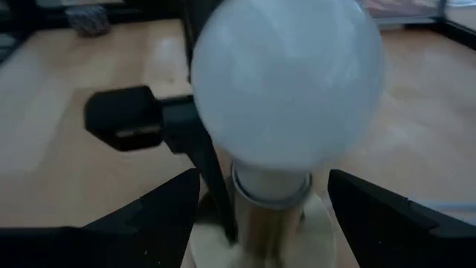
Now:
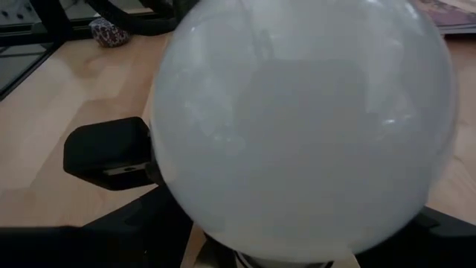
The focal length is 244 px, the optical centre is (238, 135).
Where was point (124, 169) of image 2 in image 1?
moved
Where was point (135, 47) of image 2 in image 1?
[117, 36]
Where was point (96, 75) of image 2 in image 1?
[80, 65]
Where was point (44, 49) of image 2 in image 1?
[14, 40]
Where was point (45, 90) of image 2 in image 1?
[26, 81]
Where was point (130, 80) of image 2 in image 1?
[119, 69]
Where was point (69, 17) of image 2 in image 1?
[39, 4]
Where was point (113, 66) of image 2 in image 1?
[97, 56]
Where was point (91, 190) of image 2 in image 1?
[101, 173]
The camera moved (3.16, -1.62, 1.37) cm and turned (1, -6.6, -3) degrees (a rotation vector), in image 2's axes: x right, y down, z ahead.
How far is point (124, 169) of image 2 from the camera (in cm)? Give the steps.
Same point in image 1: it moved, so can't triangulate
Depth: about 12.8 cm
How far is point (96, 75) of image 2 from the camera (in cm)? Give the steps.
Same point in image 1: (80, 65)
Lens distortion: small
Without the rotation = (80, 65) rotated by (-1, 6.6, 3) degrees = (121, 67)
Disparity in x = 121 - 96 = 25 px
Pixels from centre = 121 - 238 = -117 px
Depth = (focal length * move right - pixels from centre * move ahead) / disparity = (244 * 3.16 - (-117) * 1.37) / 25 = (771.04 - (-160.29)) / 25 = 931.33 / 25 = 37.3 cm
